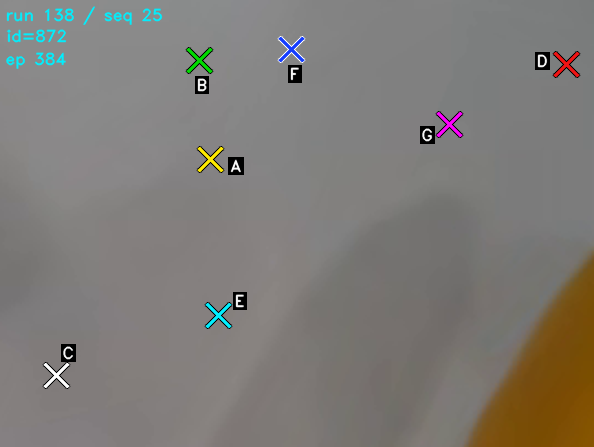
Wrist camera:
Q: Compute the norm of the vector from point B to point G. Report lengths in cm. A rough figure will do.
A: 7 cm.
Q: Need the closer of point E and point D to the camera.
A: Point E.
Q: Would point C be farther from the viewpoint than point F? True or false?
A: False.
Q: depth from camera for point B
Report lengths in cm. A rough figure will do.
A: 37 cm.
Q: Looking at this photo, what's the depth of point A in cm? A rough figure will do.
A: 36 cm.
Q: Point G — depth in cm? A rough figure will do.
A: 39 cm.
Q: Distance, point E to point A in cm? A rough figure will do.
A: 4 cm.
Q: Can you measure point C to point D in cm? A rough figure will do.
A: 18 cm.
